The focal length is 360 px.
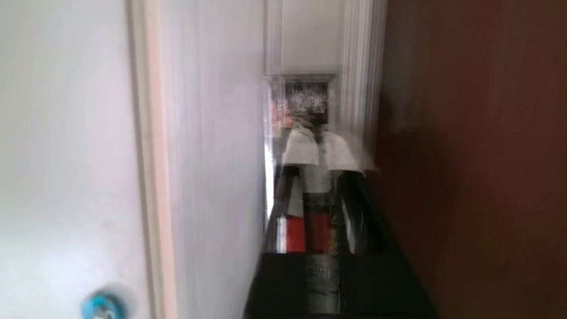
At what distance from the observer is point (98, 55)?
0.323m

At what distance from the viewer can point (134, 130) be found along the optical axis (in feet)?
1.130

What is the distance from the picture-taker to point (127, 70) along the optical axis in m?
0.327

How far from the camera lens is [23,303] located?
0.415 m

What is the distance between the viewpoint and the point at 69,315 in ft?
1.365

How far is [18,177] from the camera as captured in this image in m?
0.360

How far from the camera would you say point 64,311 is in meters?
0.415
